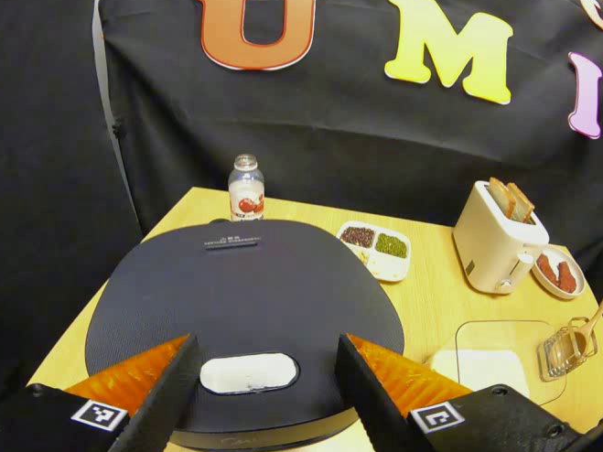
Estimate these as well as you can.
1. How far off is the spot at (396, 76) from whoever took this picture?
596mm
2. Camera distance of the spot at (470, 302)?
481mm
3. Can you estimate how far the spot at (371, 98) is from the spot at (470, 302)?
562mm
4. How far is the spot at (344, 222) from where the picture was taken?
663mm
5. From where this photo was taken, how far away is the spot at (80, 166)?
613mm
